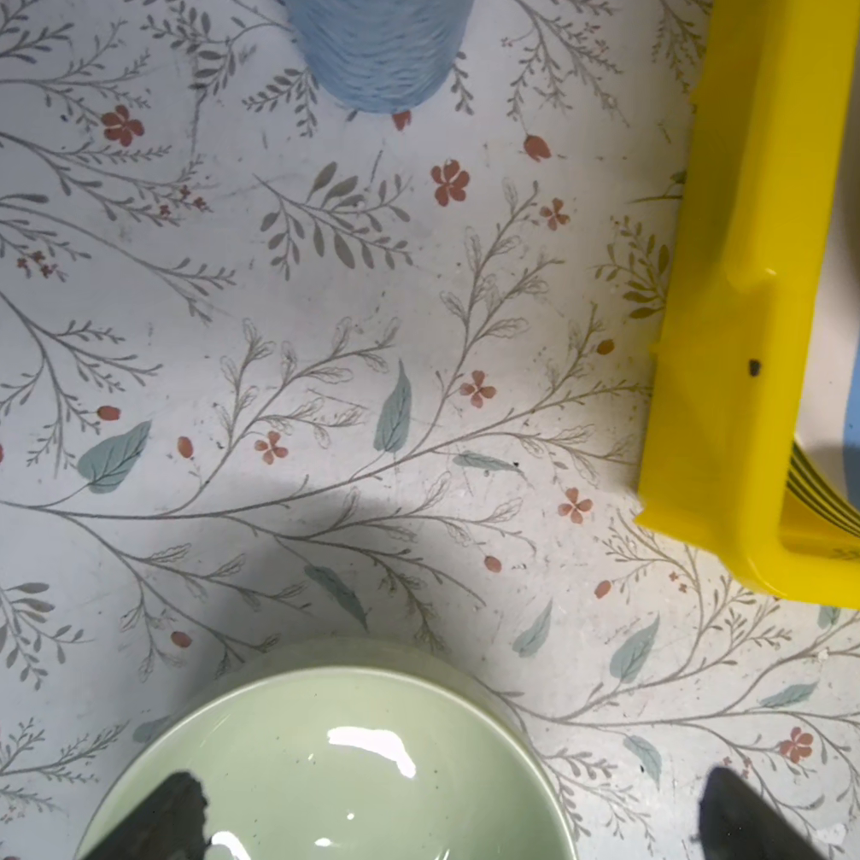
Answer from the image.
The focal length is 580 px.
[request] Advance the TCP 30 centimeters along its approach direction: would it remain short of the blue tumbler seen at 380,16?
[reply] no
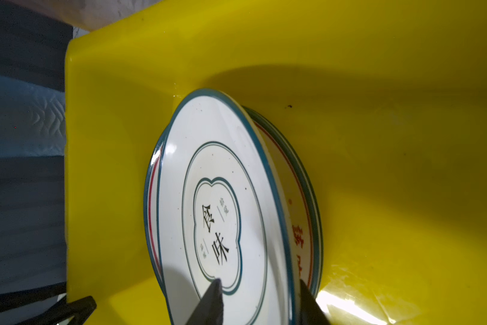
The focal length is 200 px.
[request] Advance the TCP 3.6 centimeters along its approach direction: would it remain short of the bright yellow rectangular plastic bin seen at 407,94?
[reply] yes
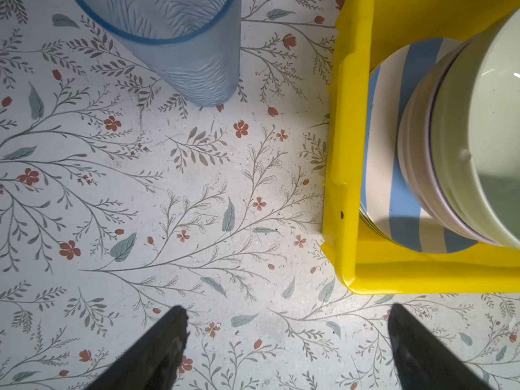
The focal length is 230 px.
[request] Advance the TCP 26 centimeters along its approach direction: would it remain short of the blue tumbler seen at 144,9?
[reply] no
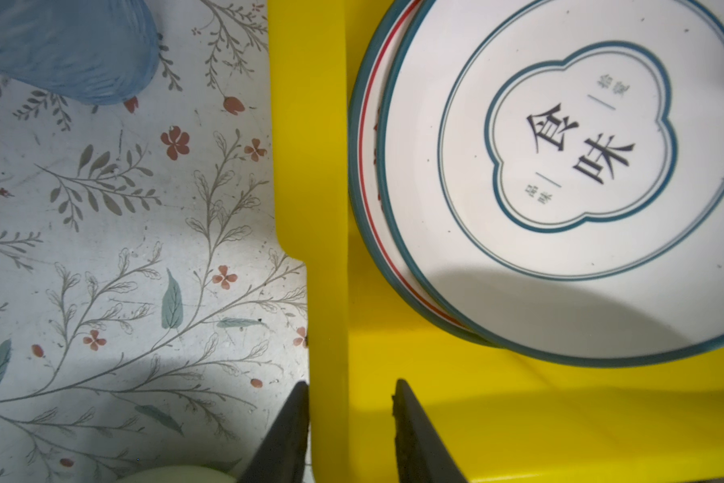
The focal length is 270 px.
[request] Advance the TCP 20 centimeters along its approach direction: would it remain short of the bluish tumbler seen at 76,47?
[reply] no
